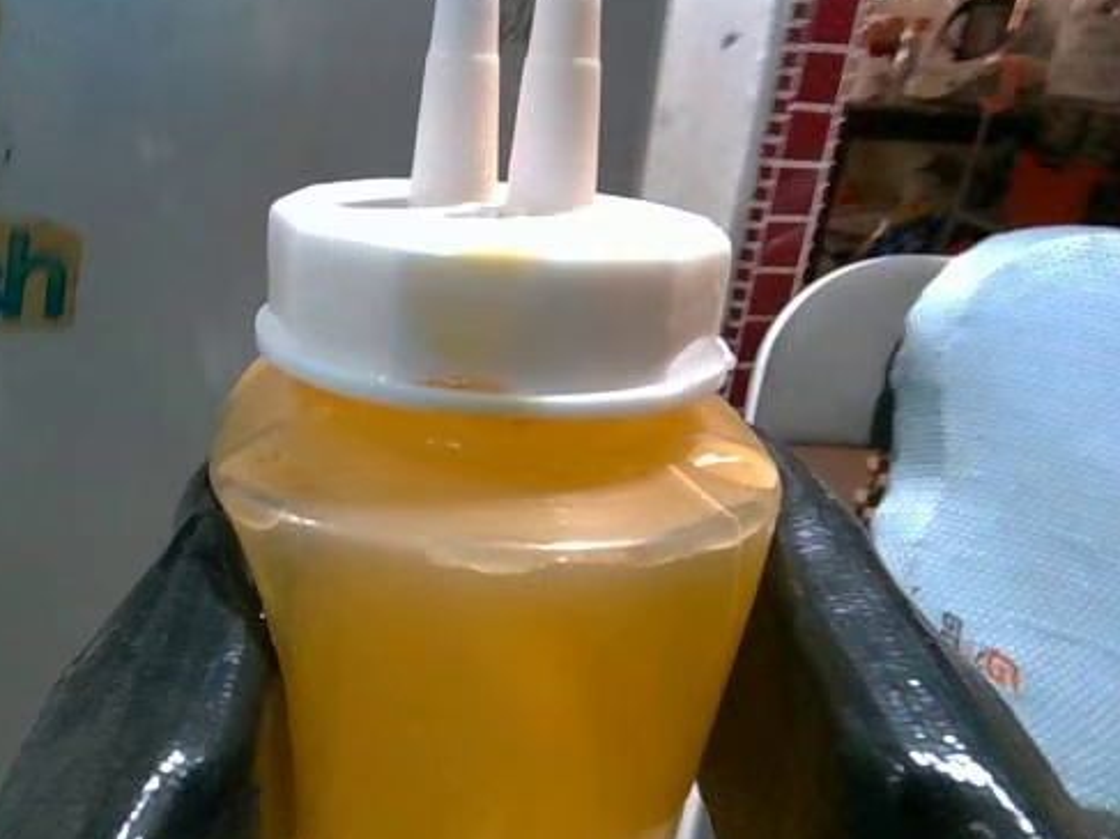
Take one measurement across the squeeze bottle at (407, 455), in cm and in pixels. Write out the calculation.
Real size ≈ 4.1 cm
Edge pixels: (216, 483), (730, 409)
Apparent size = √((730 - 216)² + (483 - 409)²) = 519 px
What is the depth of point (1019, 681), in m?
0.645
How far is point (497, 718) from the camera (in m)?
0.063
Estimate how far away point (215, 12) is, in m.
0.321
